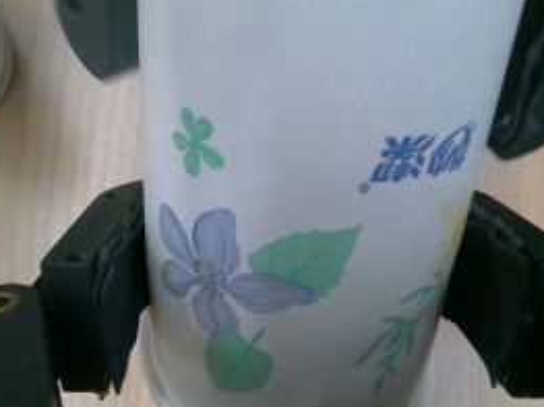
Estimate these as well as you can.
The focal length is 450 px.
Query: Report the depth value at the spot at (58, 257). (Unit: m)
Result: 0.070 metres
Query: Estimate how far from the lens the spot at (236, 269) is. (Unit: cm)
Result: 7.0 centimetres
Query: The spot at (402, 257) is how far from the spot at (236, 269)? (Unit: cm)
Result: 2.5 centimetres
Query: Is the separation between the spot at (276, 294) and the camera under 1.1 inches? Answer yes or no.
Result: No
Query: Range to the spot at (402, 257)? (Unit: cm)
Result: 6.9 centimetres
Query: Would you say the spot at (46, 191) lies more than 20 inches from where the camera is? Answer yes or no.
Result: No
